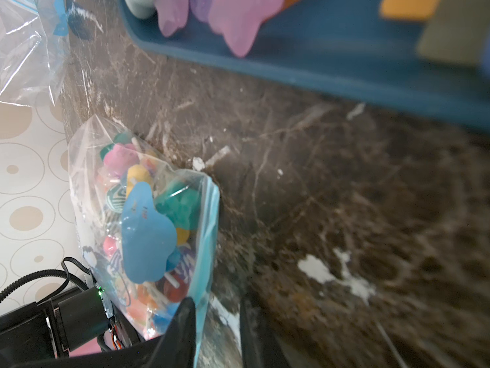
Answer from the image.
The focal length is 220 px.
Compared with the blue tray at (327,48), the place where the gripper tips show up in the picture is lower.
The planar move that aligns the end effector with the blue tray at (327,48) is 2.4 cm to the right and 9.1 cm up.
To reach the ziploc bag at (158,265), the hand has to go left.
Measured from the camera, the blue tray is 5.0 cm away.
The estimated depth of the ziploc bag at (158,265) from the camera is 11.3 cm.
